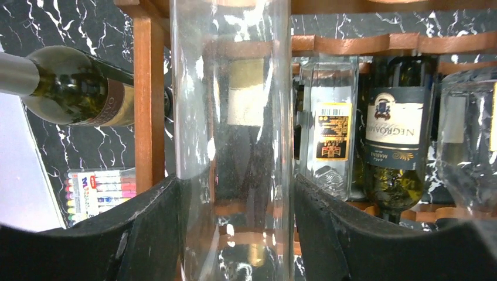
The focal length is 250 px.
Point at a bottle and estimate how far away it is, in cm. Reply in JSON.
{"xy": [73, 89], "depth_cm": 21.5}
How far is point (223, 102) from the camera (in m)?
0.114
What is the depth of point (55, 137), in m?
0.432
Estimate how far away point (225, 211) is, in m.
0.118
